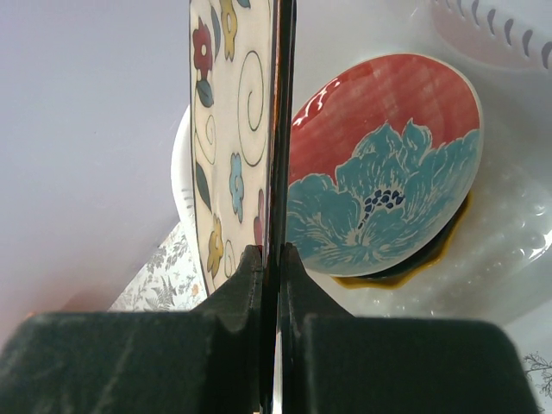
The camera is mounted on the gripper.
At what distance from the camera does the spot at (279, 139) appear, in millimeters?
92 millimeters
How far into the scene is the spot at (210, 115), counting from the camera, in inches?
8.8 inches
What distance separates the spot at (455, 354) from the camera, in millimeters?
32 millimeters
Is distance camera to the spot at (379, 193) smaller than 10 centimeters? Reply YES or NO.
NO
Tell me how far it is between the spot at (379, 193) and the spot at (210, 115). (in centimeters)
16.1 centimeters
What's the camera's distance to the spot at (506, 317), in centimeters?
26.6 centimeters
